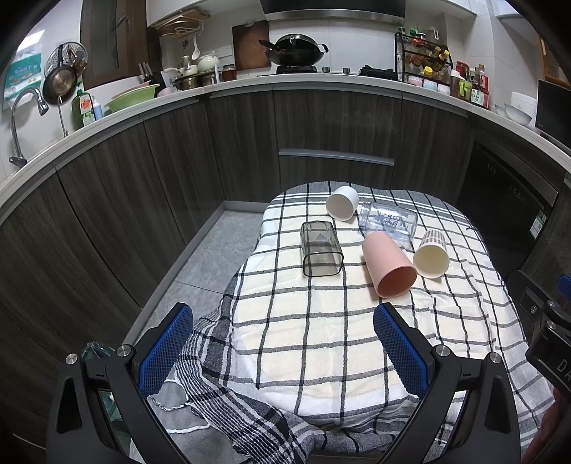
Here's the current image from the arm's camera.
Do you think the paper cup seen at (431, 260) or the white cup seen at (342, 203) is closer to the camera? the paper cup
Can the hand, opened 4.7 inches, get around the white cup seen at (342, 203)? yes
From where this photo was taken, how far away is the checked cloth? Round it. 10 inches
